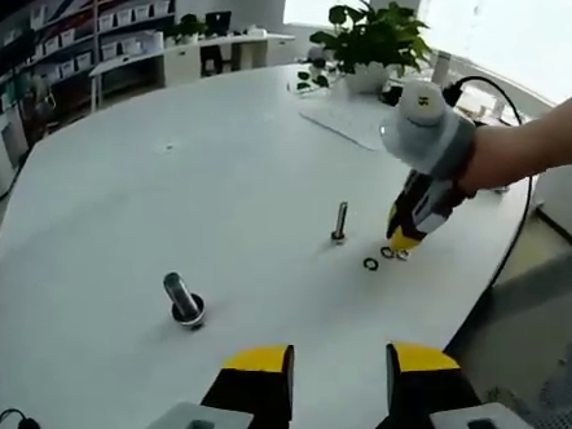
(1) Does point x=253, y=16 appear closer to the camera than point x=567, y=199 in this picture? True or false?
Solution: false
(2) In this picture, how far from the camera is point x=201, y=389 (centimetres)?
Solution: 20.8 centimeters
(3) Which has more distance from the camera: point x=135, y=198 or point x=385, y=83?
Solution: point x=385, y=83
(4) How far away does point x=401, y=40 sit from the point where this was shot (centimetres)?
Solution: 70.8 centimeters
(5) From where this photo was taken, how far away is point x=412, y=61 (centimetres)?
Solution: 79.6 centimeters
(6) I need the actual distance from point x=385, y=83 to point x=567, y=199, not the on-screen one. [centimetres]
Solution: 200.9 centimeters
